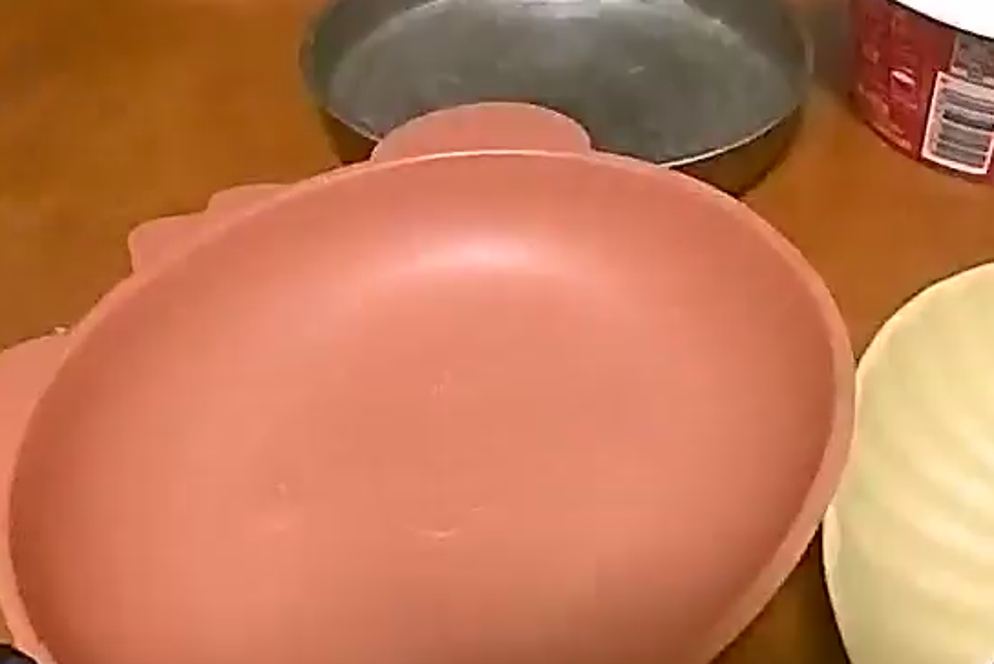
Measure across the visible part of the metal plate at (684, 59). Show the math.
Physical size ≈ 14.1 cm
Opposite edges: (311, 27), (810, 72)
Size in the image = √((810 - 311)² + (72 - 27)²) = 501 px
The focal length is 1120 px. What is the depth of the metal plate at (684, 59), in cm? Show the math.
Distance = focal length × physical size / size in the image = 1120 × 14.1 / 501 = 31.5 cm
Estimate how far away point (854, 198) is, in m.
0.280
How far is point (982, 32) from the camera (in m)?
0.240
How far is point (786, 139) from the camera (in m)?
0.278
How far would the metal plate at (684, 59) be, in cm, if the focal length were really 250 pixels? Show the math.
Distance = focal length × physical size / size in the image = 250 × 14.1 / 501 = 7.0 cm
